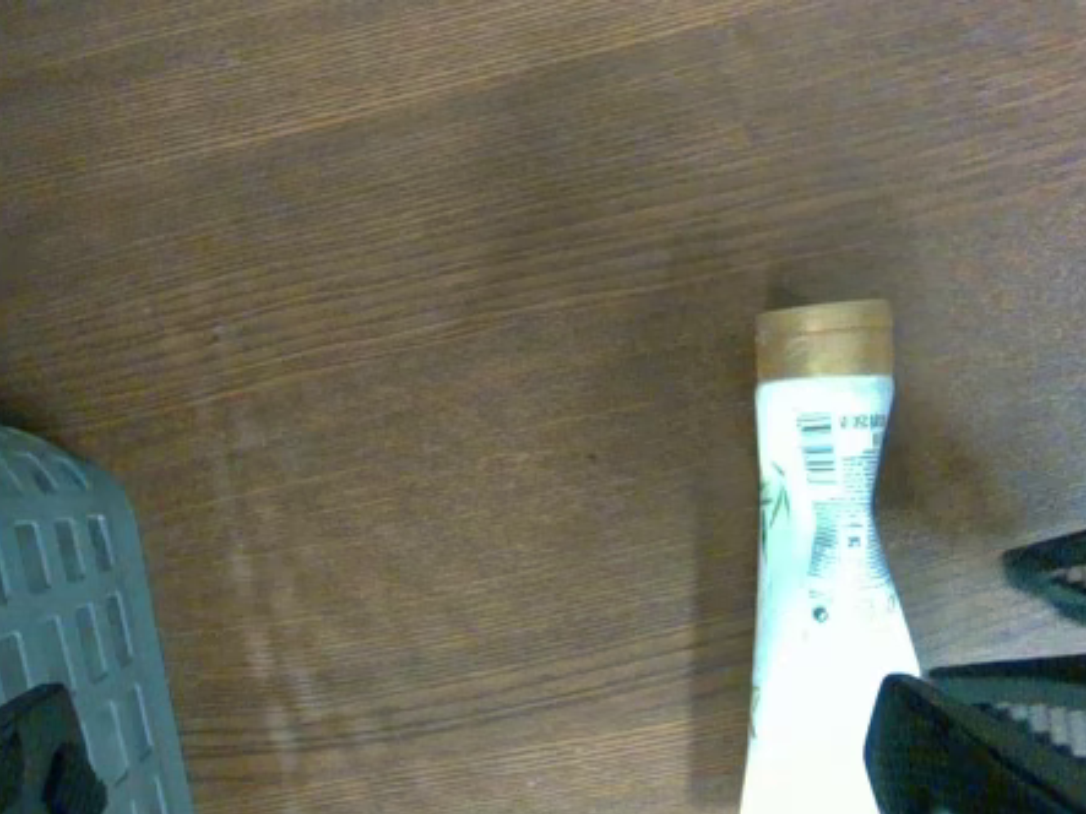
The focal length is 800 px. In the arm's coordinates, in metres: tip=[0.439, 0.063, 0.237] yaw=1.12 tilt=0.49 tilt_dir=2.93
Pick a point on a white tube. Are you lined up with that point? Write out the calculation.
White tube: pixel (834, 641)
Going straight down, the gripper lands at: (552, 536)
Error right in the image: about 0.107 m
Error up in the image: about -0.035 m
Image right, in the arm's axes = (cos(yaw), sin(yaw)) = (cos(1.12), sin(1.12)) = (0.436, 0.900)
Image up, in the arm's axes = (-sin(yaw), cos(yaw)) = (-0.900, 0.436)
Move = error right * image right + error up * image up = 0.107 * (0.436, 0.900) + (-0.035) * (-0.900, 0.436) = (0.078, 0.081) m
New position = tip + move = (0.439, 0.063) + (0.078, 0.081) = (0.517, 0.144) m
Distance to move = sqrt(0.078^2 + 0.081^2) = 0.112 m
Lined up (within 0.02 m)? 0.112 >= 0.02, so no
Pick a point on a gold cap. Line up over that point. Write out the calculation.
Gold cap: pixel (817, 342)
Going straight down, the gripper lands at: (552, 536)
Error right in the image: about 0.098 m
Error up in the image: about 0.077 m
Image right, in the arm's axes = (cos(yaw), sin(yaw)) = (cos(1.12), sin(1.12)) = (0.436, 0.900)
Image up, in the arm's axes = (-sin(yaw), cos(yaw)) = (-0.900, 0.436)
Move = error right * image right + error up * image up = 0.098 * (0.436, 0.900) + 0.077 * (-0.900, 0.436) = (-0.027, 0.122) m
New position = tip + move = (0.439, 0.063) + (-0.027, 0.122) = (0.412, 0.185) m
Distance to move = sqrt((-0.027)^2 + 0.122^2) = 0.125 m
Lined up before moving (within 0.02 m)? 0.125 >= 0.02, so no
